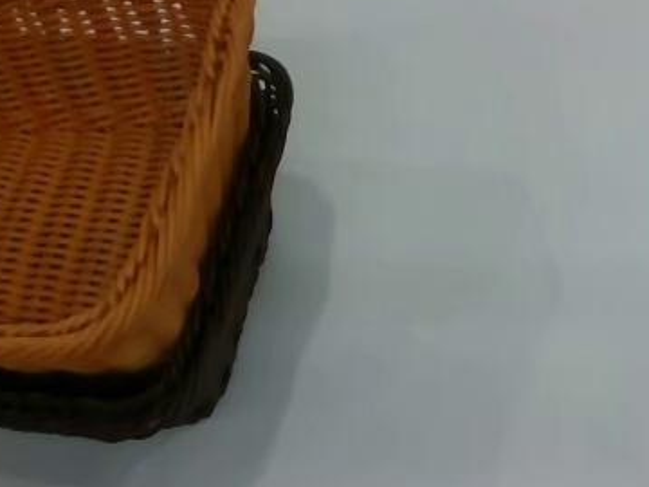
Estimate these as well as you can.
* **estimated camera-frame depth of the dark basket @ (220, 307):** 46.8 centimeters
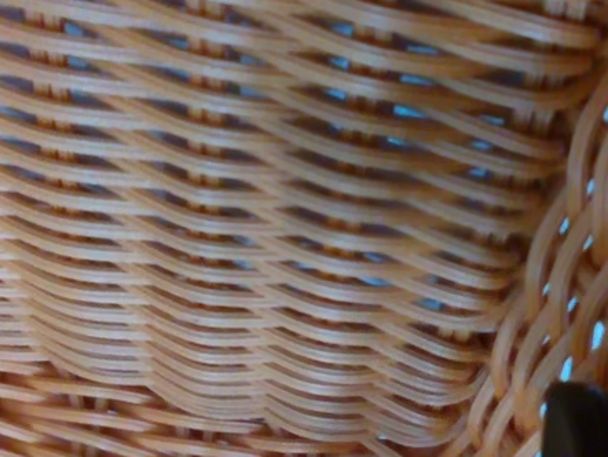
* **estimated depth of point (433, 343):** 17.1 centimeters
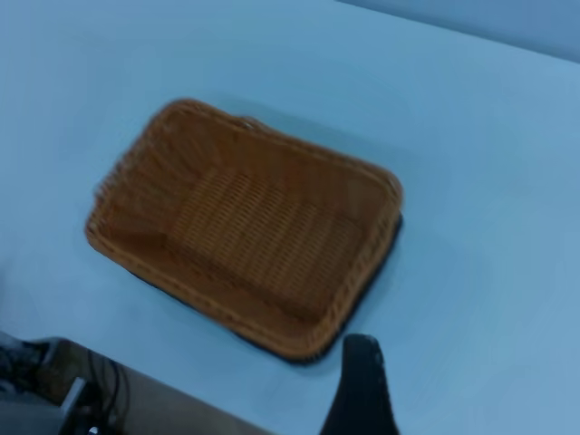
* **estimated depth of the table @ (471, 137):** 67.2 centimeters
